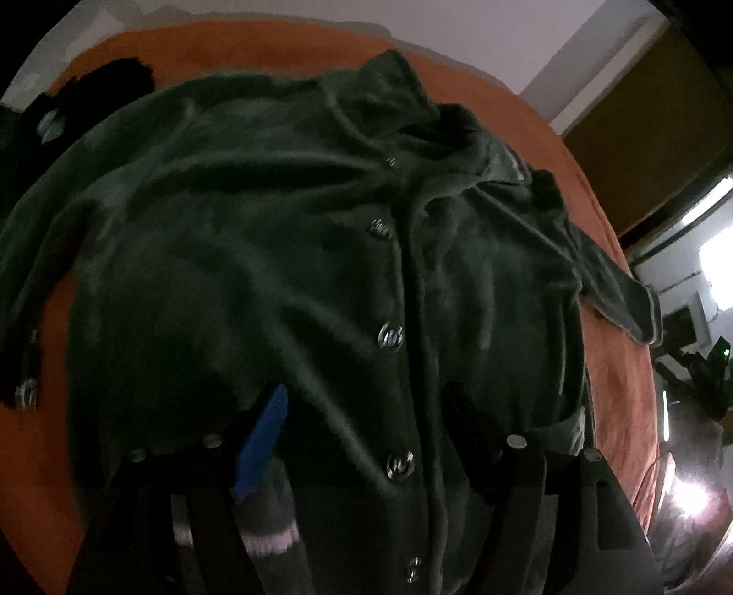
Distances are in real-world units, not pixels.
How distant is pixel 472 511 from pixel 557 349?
0.191 m

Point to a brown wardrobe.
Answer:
(651, 124)

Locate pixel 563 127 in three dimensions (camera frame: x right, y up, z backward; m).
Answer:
(0.976, 0.882, -0.904)

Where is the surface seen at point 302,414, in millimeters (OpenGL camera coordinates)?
(-38, -65, -160)

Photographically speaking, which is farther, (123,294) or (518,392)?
(518,392)

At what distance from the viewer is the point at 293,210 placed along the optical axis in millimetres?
211

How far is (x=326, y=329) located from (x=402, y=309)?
0.060 metres

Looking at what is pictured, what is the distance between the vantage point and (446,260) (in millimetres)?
239

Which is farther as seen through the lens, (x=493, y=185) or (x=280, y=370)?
(x=493, y=185)

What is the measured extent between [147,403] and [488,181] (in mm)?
399

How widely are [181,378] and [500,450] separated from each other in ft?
0.544

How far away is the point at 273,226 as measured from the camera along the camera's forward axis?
20.0 cm

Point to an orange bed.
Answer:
(614, 379)

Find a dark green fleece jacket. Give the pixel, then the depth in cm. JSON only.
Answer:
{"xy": [257, 256], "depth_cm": 18.7}

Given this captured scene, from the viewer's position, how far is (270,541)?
113mm

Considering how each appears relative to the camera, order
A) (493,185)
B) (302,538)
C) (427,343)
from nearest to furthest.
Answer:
(302,538)
(427,343)
(493,185)

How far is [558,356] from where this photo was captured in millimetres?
251

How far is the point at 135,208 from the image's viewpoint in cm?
16.1

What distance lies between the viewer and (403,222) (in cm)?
23.5

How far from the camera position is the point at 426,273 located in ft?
0.736
